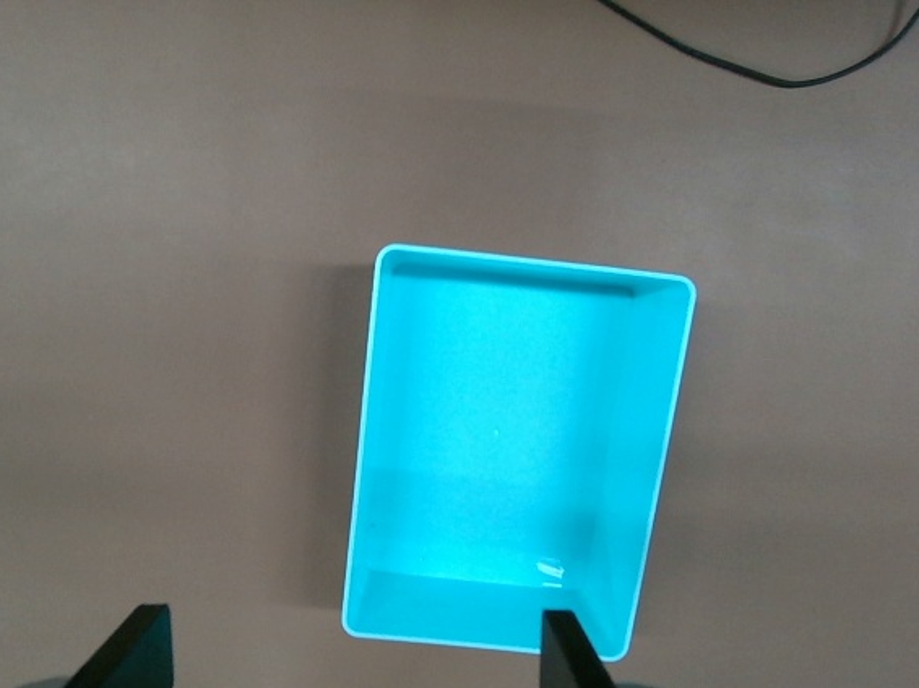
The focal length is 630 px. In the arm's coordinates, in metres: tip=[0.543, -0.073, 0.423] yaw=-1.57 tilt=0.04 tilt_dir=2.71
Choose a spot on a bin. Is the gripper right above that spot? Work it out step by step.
Bin: pixel (517, 447)
Where the gripper would land: (394, 390)
Gap right in the picture ≈ 0.109 m
Gap up in the picture ≈ -0.053 m
Picture right, in the arm's axes = (cos(yaw), sin(yaw)) = (cos(-1.57), sin(-1.57)) = (0.001, -1.000)
Picture up, in the arm's axes = (-sin(yaw), cos(yaw)) = (1.000, 0.001)
Move = gap right × picture right + gap up × picture up = 0.109 × (0.001, -1.000) + (-0.053) × (1.000, 0.001) = (-0.053, -0.109) m
Target = tip + move = (0.543, -0.073) + (-0.053, -0.109) = (0.490, -0.182) m
Length of the move = √((-0.053)² + (-0.109)²) = 0.121 m
Lined up (within 0.02 m)? 0.121 ≥ 0.02, so no
